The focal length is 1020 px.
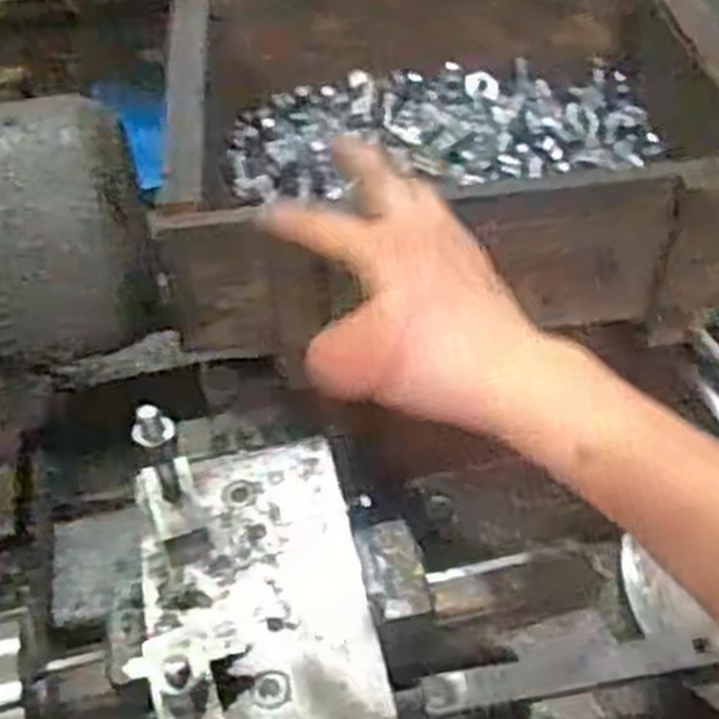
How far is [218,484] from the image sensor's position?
0.60m

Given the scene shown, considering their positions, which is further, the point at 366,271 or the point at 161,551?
the point at 161,551

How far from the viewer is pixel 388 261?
0.42 m

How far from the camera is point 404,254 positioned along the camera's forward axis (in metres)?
0.42

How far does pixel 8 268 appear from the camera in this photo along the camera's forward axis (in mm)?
703

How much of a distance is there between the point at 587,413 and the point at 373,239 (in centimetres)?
11.6

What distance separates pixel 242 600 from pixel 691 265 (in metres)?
0.36

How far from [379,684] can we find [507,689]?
0.13 m

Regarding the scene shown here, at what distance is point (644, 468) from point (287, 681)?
225 millimetres

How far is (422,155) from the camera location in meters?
0.72

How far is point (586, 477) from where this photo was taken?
15.13 inches

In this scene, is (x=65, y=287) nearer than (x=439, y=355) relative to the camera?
No

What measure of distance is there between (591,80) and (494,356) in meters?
0.54

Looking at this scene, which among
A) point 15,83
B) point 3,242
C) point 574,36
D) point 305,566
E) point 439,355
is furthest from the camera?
point 15,83

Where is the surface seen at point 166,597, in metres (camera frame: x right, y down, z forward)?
(-0.102, 0.125, 0.551)

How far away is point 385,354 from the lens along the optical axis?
407 millimetres

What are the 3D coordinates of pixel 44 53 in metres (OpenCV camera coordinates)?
(-0.454, -0.441, 1.470)

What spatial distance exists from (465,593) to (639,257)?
9.47 inches

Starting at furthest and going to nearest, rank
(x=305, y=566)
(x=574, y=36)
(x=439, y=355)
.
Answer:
1. (x=574, y=36)
2. (x=305, y=566)
3. (x=439, y=355)

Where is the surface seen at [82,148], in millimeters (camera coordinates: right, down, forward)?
(-191, -145, 704)

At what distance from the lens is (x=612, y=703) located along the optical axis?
59.6 cm

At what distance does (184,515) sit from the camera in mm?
573

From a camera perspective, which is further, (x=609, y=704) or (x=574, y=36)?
(x=574, y=36)
